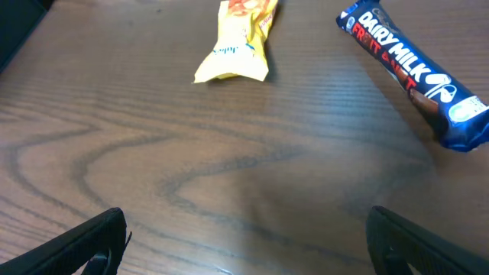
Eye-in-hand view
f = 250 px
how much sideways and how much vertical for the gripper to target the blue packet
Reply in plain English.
Roughly 4.9 inches right and 1.0 inches up.
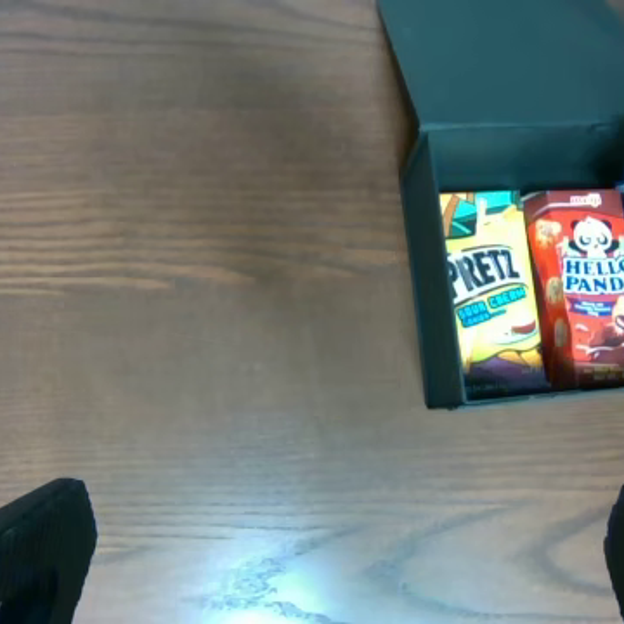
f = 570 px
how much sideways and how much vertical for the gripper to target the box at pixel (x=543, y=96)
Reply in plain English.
Roughly 5.5 inches right and 1.4 inches up.
